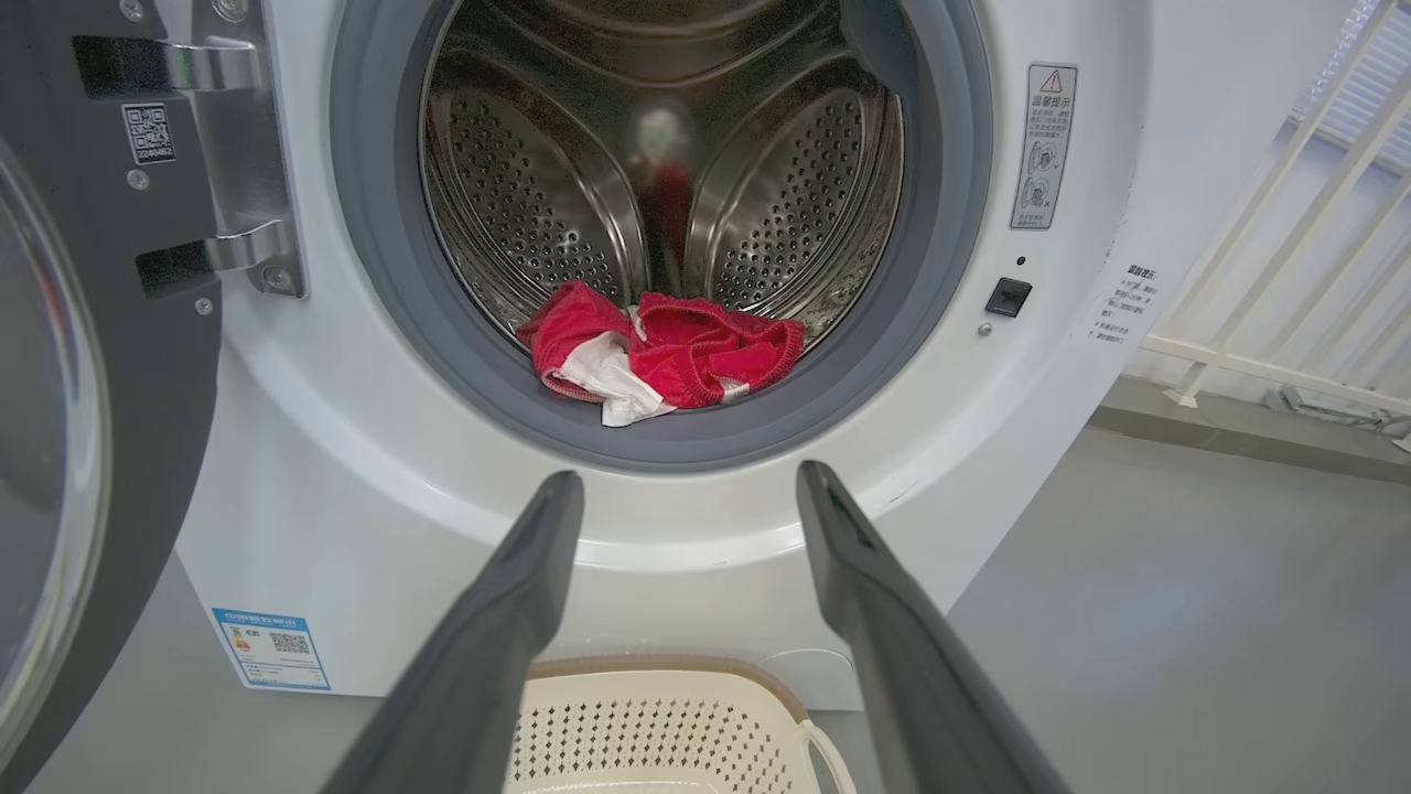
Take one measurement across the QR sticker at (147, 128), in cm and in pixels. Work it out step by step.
Real size ≈ 1.9 cm
Endpoints: (143, 103), (154, 162)
Size in the image = √((154 - 143)² + (162 - 103)²) = 60 px
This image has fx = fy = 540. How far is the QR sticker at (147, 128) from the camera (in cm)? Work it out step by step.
Distance = focal length · real size / size in the image = 540 · 1.9 / 60 = 17.1 cm
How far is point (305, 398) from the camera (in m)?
0.289
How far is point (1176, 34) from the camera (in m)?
0.224
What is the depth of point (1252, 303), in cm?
113.4
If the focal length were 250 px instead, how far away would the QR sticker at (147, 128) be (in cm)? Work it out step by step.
Distance = focal length · real size / size in the image = 250 · 1.9 / 60 = 7.9 cm
